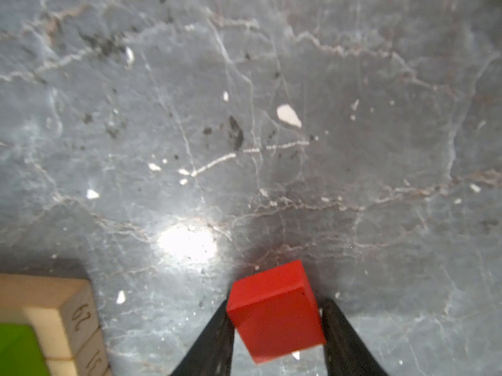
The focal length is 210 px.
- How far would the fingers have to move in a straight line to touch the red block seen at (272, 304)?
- 0.018 m
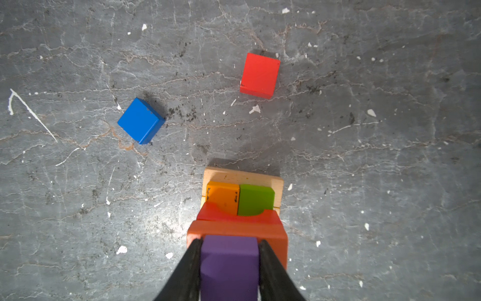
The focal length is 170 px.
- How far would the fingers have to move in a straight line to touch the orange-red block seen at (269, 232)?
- 0.026 m
